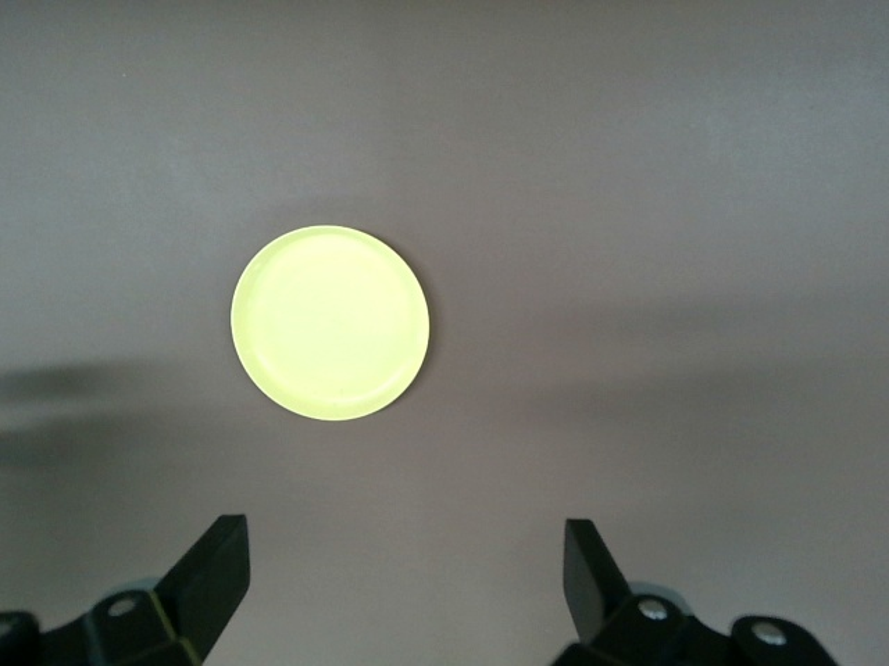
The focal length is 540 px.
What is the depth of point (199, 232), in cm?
51.3
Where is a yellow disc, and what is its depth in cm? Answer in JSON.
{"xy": [328, 305], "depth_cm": 51.7}
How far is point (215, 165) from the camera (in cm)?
50.3
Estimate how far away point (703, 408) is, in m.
0.528
